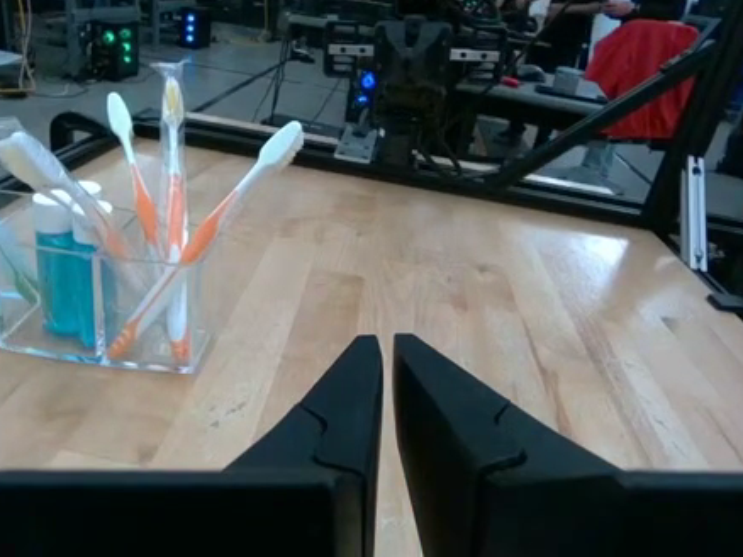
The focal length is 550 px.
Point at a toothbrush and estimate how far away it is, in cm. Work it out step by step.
Location: (284, 143)
Edges: (108, 351), (300, 126)
Apparent size = √((300 − 108)² + (351 − 126)²) = 296 px
Real size ≈ 18.2 cm
Distance = focal length × real size / apparent size = 550 × 18.2 / 296 = 33.8 cm
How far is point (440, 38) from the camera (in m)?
0.537
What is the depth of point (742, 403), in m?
0.400
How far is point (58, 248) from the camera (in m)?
0.319
